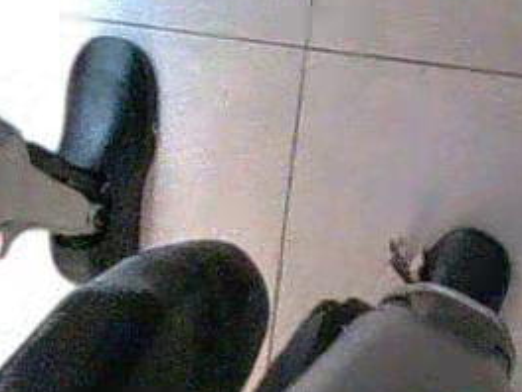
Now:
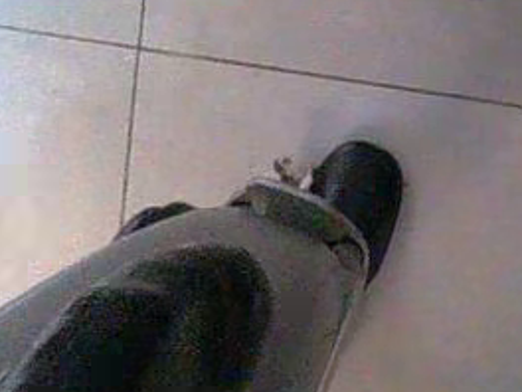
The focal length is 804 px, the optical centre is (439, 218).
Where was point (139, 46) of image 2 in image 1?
[306, 46]
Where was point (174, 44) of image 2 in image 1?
[340, 43]
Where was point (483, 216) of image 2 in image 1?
out of view
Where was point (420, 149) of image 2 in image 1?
out of view
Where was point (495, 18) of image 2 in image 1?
out of view
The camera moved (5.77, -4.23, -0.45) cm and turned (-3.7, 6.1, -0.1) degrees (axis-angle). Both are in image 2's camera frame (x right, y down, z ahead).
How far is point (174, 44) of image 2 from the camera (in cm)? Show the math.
Match in image 1: (340, 43)
Lens distortion: small
Corrected for the turn = (340, 43) rotated by (3.7, -6.1, 0.1) degrees = (250, -16)
Disparity in x = 250 - 174 = 76 px
Pixels from centre = 250 - 439 = -189 px
Depth = (focal length * move right - pixels from centre * move ahead) / disparity = (804 * 5.77 - (-189) * (-0.45)) / 76 = (4639.08 - 85.05) / 76 = 4554.03 / 76 = 59.9 cm
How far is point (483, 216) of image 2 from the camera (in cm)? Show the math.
Match in image 1: out of view, so can't triangulate
Depth by eye ~ 61.4 cm
